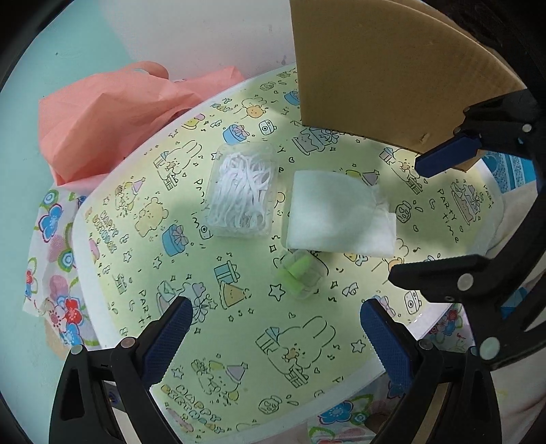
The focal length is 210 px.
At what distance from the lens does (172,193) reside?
22.8 centimetres

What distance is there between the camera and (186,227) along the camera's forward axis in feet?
0.692

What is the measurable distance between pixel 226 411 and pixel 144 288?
159 millimetres

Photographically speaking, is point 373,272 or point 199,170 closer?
point 373,272

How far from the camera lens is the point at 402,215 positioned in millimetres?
187

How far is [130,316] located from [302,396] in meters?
0.206

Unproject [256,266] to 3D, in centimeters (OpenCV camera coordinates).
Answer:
(-1.6, 2.9, 19.0)

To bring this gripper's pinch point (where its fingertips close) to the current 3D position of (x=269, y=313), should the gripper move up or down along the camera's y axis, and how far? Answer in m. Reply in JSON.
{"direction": "down", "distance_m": 0.035}

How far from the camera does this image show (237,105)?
0.257 meters

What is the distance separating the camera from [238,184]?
0.215 metres

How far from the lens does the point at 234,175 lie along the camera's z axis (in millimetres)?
220

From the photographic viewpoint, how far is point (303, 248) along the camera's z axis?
17.5cm

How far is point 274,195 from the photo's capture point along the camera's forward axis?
0.677ft

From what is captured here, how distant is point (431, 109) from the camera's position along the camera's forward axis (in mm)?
124

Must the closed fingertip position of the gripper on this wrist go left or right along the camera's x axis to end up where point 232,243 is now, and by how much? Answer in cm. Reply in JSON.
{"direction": "left", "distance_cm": 4.0}

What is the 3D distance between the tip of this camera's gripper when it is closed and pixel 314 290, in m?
0.061

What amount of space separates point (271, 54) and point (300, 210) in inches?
13.20

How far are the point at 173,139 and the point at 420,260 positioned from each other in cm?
34.1

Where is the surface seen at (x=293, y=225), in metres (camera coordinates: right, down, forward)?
(0.017, -0.008, 0.179)

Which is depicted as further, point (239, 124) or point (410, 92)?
point (239, 124)

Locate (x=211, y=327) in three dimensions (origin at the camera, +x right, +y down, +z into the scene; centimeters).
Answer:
(-5.9, 8.7, 17.8)

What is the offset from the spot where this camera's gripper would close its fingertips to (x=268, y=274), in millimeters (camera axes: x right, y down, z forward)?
(-5, 1, 56)

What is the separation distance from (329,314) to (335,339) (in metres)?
0.024

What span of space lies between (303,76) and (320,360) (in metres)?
0.257
